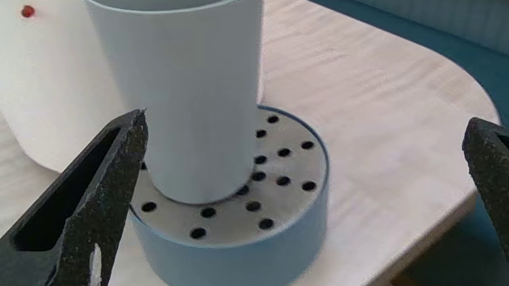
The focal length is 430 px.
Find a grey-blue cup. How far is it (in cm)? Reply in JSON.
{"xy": [175, 0], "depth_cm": 21.5}
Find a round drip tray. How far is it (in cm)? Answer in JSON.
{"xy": [230, 248], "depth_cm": 20.8}
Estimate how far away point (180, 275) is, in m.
0.227
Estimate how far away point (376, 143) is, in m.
0.334
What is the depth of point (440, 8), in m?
1.058
